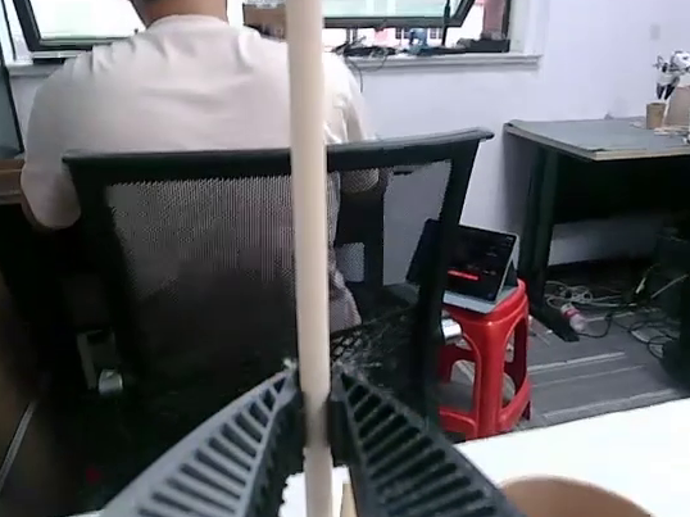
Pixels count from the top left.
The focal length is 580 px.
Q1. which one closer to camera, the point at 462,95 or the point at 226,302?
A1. Comparing how far the point at 462,95 and the point at 226,302 are from the camera, the nearer is the point at 226,302.

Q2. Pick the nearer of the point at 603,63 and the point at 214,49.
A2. Comparing the point at 603,63 with the point at 214,49, the nearer to the camera is the point at 214,49.

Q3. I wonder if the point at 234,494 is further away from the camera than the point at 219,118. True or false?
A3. false

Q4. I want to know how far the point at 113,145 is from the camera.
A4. Looking through the camera, the point at 113,145 is about 63.7 cm away.

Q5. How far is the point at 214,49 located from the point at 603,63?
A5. The distance of the point at 214,49 from the point at 603,63 is about 176.3 cm.

